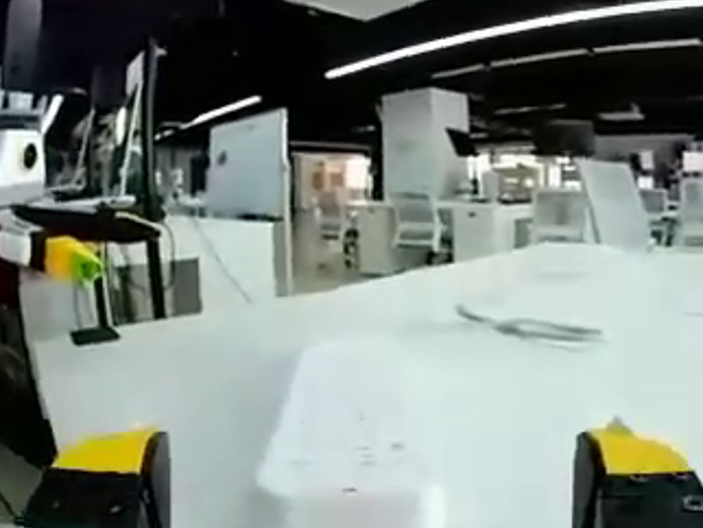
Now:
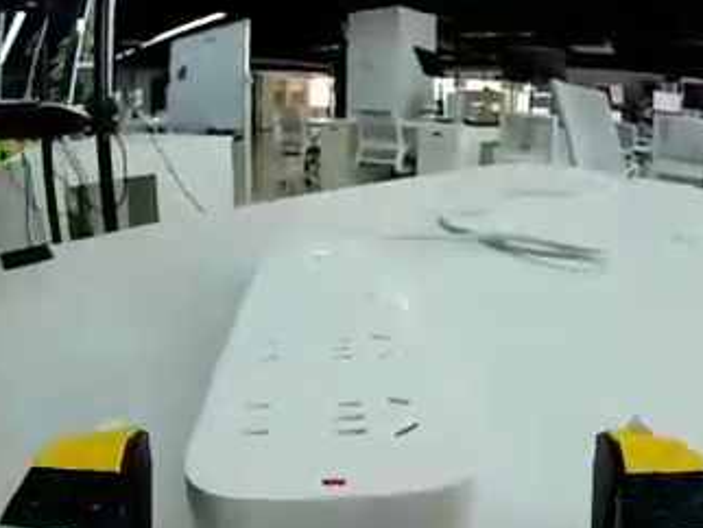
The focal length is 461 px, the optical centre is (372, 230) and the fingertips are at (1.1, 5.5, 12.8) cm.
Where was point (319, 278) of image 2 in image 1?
[355, 363]
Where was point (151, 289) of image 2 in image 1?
[212, 370]
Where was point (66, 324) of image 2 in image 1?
[141, 395]
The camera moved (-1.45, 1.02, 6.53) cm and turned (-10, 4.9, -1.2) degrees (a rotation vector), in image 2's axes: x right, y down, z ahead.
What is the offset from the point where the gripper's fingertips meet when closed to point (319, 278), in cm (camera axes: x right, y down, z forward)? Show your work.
In image 1: (355, 363)
Lens distortion: too large to triangulate
Estimated depth ≈ 22.1 cm
Right of the camera = (x - centre x) × depth / focal length = (319 - 372) × 22.1 / 461 = -2.5 cm
Down from the camera = (y - centre y) × depth / focal length = (278 - 230) × 22.1 / 461 = 2.3 cm
From the fingertips = (right, down, depth) - fingertips = (-2.5, 2.3, 22.1) - (1.1, 5.5, 12.8) = (-3.6, -3.2, 9.3) cm
Would closing now pinch that exact spot? no
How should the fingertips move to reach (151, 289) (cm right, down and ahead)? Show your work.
In image 1: (212, 370)
Lens distortion: too large to triangulate
Estimated depth ≈ 29.2 cm
Right of the camera ≈ -15.3 cm
Down from the camera ≈ 4.1 cm
From the fingertips = (right, down, depth) - fingertips = (-15.3, 4.1, 29.2) - (1.1, 5.5, 12.8) = (-16.4, -1.4, 16.4) cm
Would closing now pinch that exact spot? no
